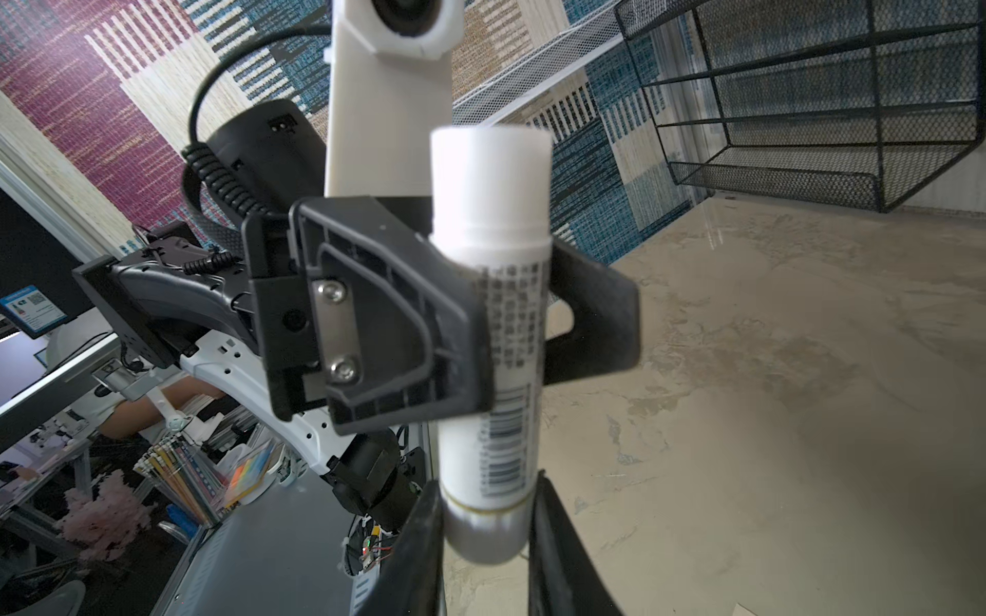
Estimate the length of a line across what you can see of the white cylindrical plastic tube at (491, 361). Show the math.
Real size ≈ 8.6 cm
Opposite edges: (490, 126), (492, 565)
Apparent size = √((492 − 490)² + (565 − 126)²) = 439 px
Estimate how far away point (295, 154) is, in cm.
16.9
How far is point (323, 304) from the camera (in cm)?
9.9
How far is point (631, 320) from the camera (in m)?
0.061
